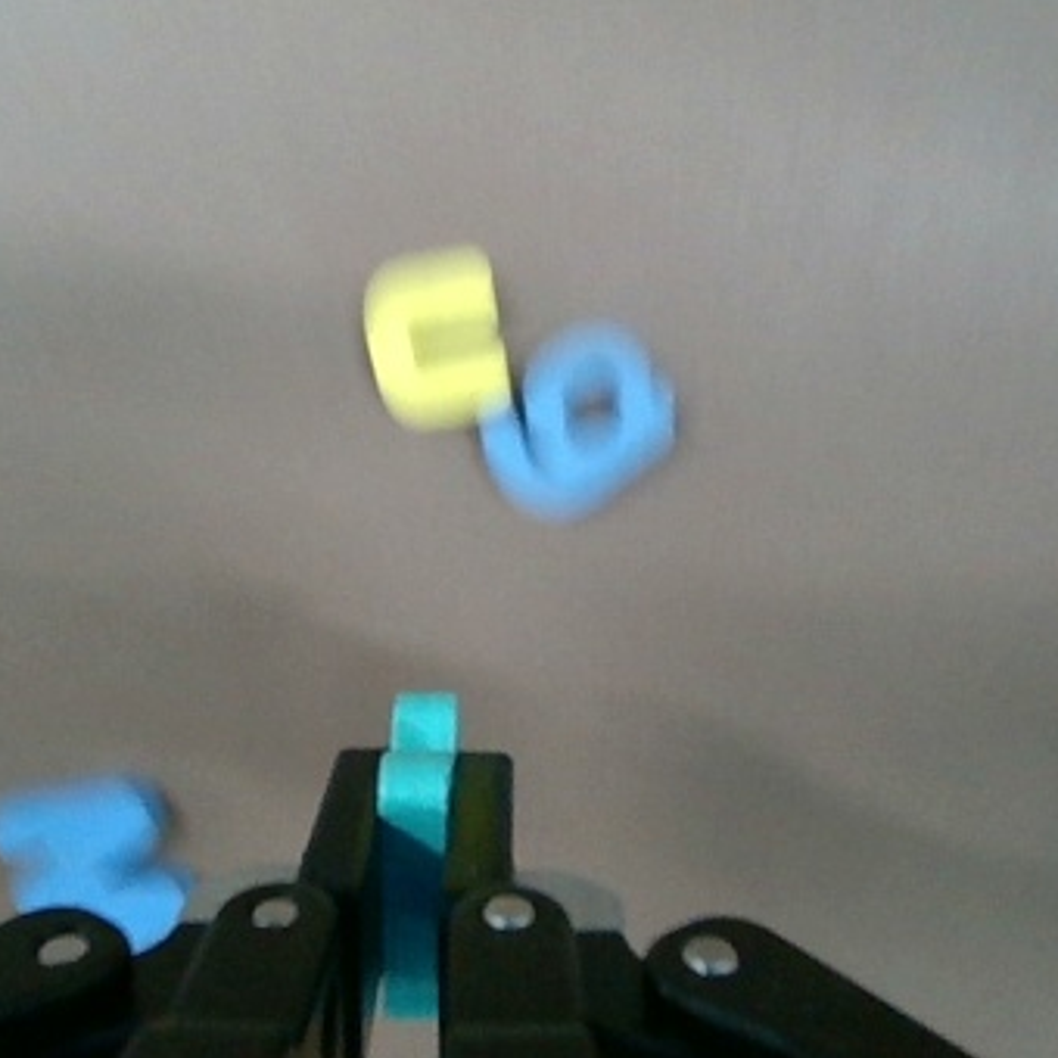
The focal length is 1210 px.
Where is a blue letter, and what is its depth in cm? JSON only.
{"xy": [583, 421], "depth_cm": 21.9}
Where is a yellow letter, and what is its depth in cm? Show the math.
Location: (430, 331)
Edge pixels: (419, 253), (449, 427)
Size in the image = √((449 - 419)² + (427 - 253)²) = 177 px
Actual size ≈ 3.2 cm
Distance = focal length × actual size / size in the image = 1210 × 3.2 / 177 = 21.9 cm
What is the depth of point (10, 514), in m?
0.23
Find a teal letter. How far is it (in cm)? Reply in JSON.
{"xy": [412, 854], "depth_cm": 13.9}
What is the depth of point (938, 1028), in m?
0.23
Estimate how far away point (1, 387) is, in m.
0.22
